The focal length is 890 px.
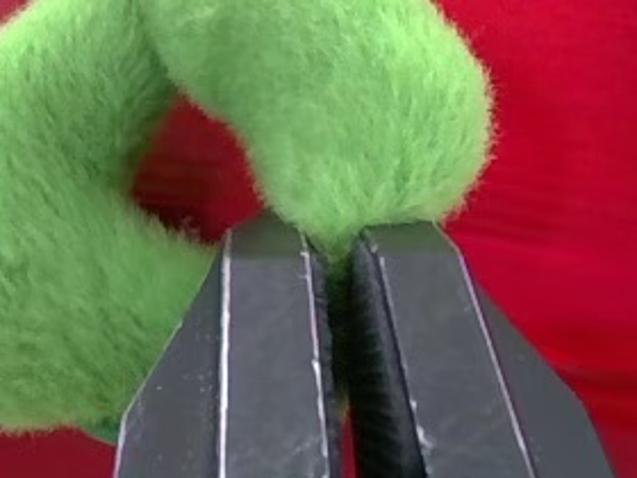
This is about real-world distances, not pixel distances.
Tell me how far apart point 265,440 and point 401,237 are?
27 mm

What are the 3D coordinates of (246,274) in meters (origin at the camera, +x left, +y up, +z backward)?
(0.006, -0.003, -0.075)

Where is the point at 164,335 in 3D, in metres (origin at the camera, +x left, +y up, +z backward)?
(0.016, -0.010, -0.093)

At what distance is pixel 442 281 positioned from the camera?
77 millimetres

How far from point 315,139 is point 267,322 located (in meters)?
0.024

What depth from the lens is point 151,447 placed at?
0.202 ft

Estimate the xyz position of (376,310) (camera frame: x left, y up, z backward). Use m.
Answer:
(-0.005, -0.006, -0.075)

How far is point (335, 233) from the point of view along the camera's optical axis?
0.083 metres

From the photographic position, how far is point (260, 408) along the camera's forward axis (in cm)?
6.4

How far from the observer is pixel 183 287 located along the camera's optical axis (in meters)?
0.096

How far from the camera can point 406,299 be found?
0.245ft

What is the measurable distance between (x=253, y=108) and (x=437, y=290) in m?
0.030

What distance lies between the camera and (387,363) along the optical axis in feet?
0.229

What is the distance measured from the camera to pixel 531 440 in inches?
2.56

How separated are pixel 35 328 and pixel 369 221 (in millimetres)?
36

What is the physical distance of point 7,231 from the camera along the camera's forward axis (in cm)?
9.1

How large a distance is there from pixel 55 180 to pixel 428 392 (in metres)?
0.050
